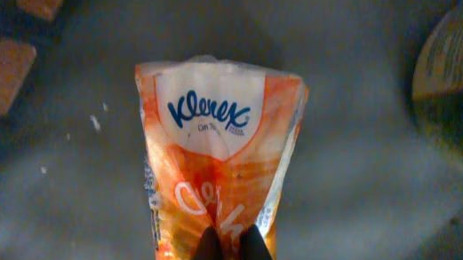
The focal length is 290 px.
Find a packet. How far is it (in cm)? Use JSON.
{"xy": [222, 106], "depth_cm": 8.6}
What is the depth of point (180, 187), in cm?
9.0
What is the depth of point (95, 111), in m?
0.12
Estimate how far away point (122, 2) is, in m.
0.11
